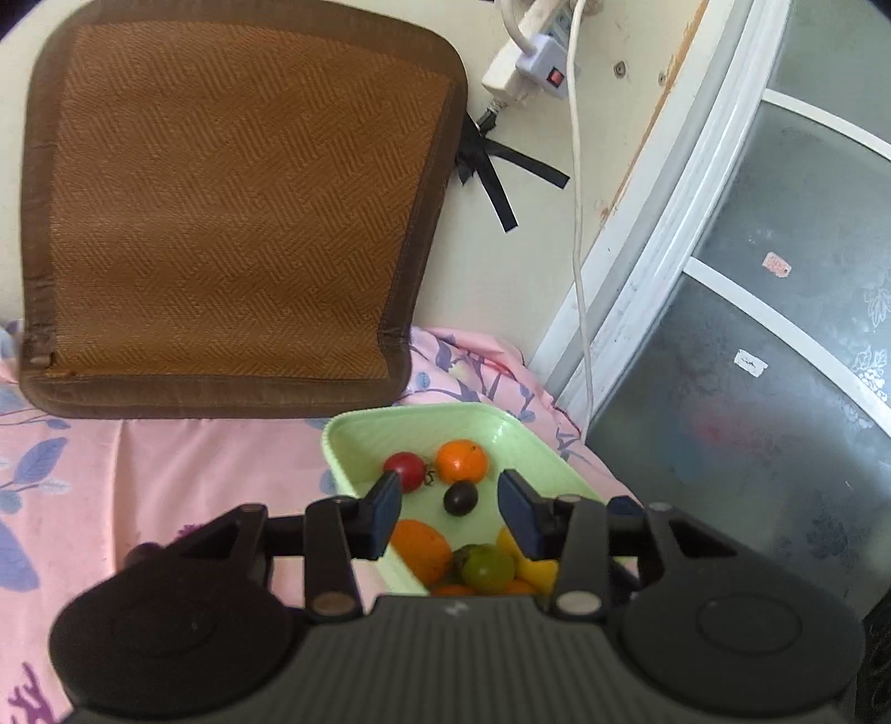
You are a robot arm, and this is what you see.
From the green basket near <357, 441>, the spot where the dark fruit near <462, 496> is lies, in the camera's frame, 68 mm to the right, 40 mm down and 15 mm forward.
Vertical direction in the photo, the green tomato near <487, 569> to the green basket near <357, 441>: up.
